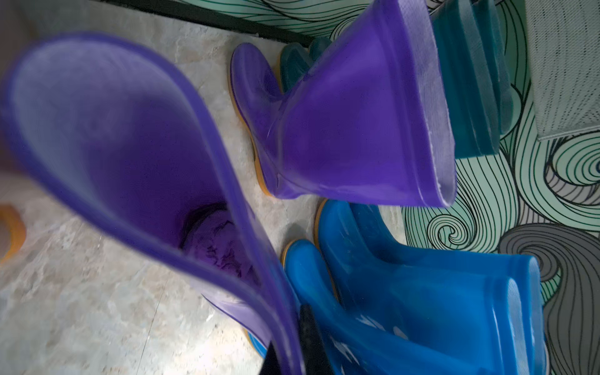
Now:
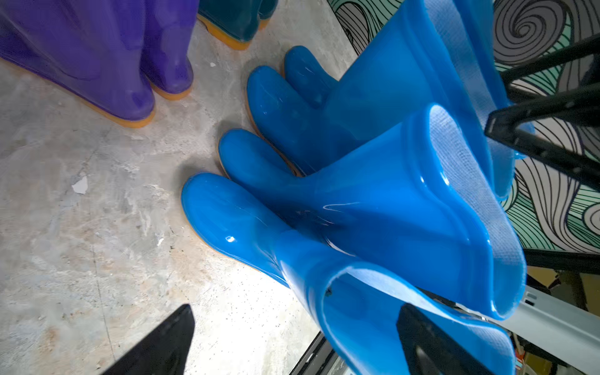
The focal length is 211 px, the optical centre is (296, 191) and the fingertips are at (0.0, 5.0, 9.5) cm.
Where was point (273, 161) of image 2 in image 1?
[325, 280]
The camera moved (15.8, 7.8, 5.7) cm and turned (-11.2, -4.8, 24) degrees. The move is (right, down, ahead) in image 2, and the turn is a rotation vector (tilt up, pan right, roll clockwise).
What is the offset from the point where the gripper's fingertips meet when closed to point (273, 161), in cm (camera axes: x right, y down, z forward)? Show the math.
Match in image 1: (325, 280)
Lens distortion: small
With the camera's turn undone = (325, 280) rotated by (11.2, 4.8, -24) degrees = (365, 215)
Disparity in x = 365 - 273 = 92 px
Pixels from centre = 365 - 296 = 69 px
Depth = (focal length × move right - pixels from centre × move ahead) / disparity = (211 × 15.8 - 69 × 5.7) / 92 = (3333.8 - 393.3) / 92 = 2940.5 / 92 = 32.0 cm
Right of the camera ≈ -3.4 cm
Down from the camera ≈ -4.3 cm
From the fingertips = (right, down, depth) - fingertips = (-3.4, -4.3, 32.0) - (0.0, 5.0, 9.5) = (-3.4, -9.3, 22.5) cm
Between the fingers? no
